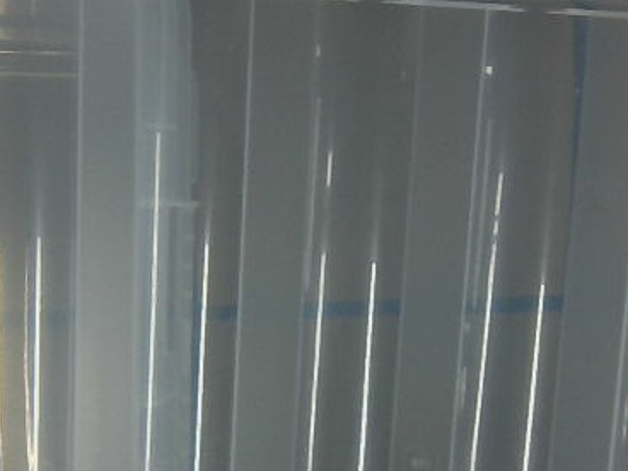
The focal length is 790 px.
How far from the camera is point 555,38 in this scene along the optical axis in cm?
46.1

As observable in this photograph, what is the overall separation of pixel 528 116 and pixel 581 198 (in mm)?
59

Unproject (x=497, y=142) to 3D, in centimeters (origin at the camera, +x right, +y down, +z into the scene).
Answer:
(10.9, -5.6, 46.9)

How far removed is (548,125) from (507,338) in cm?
13.2

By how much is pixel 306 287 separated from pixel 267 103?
0.11 meters

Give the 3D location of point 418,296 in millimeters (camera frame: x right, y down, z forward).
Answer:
(64, 37, 479)

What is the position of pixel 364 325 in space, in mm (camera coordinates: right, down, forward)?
(31, 55, 482)

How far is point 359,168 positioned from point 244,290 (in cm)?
10.1

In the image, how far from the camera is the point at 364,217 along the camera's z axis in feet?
1.56

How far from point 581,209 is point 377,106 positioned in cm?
13.7

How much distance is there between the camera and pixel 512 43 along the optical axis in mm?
463

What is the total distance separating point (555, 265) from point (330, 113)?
0.16m

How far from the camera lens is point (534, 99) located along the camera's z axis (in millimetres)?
465

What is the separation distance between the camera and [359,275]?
0.48 meters

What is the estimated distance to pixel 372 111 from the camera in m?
0.47

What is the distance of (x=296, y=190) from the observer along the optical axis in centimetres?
47.8

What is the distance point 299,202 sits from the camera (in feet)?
1.57

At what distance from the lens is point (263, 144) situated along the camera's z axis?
0.48m
